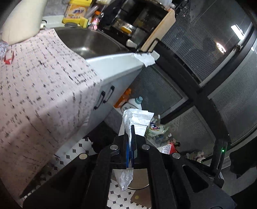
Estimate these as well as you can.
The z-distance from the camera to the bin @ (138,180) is 41.5 cm.
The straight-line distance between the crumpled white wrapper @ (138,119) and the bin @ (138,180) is 47.7 cm.
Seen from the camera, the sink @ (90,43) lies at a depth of 51.9 cm.
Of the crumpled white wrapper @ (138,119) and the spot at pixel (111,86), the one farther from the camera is the spot at pixel (111,86).
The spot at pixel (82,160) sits 6.2 cm from the camera.
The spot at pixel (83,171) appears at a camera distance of 5.2 cm.
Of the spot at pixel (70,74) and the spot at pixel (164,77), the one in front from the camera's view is the spot at pixel (70,74).
